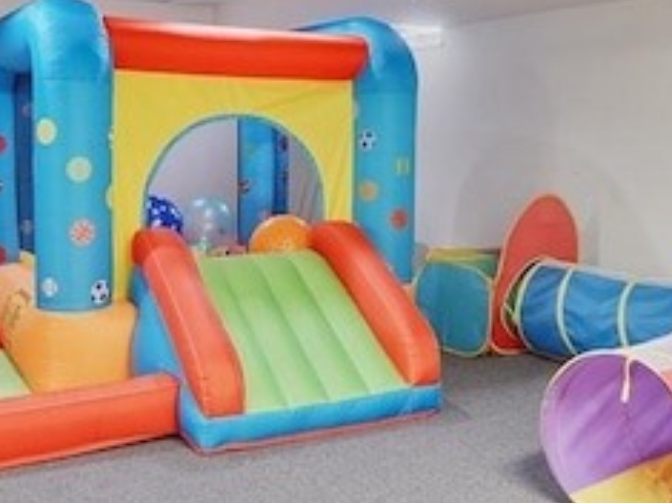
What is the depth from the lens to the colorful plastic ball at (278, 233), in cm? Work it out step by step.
Edges: (251, 236), (309, 230)
Physical size across the view ≈ 33.4 cm
Size in pixels = √((309 - 251)² + (236 - 230)²) = 58 px
Focal length ≈ 970 px
Distance = focal length · physical size / size in pixels = 970 · 33.4 / 58 = 558.6 cm
